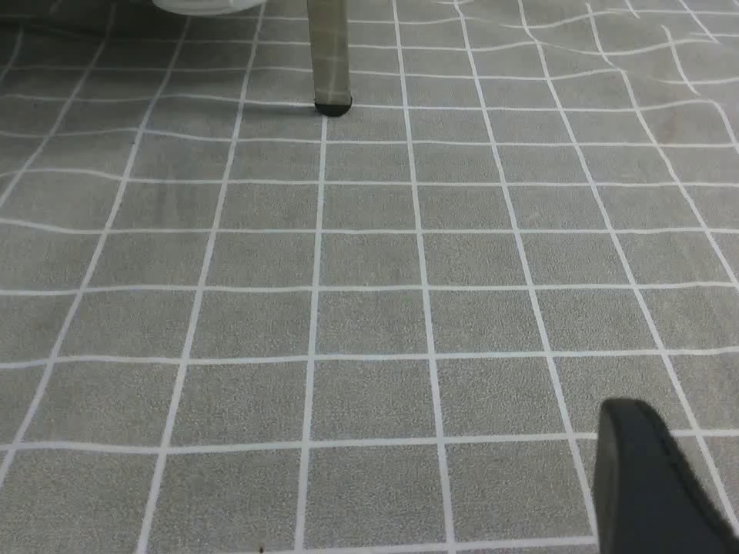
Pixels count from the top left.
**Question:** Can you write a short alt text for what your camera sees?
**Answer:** A grey surface with white grid lines, with a metal leg standing near the top and a dark gripper part at the lower right.

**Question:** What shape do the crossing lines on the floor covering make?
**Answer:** They form a grid of squares.

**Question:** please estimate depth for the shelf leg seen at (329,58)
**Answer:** 39.6 centimetres

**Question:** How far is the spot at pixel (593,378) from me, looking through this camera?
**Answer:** 27.8 centimetres

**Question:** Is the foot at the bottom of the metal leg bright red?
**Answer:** No, the foot at the bottom of the leg is black.

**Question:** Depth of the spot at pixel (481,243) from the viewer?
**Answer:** 33.8 centimetres

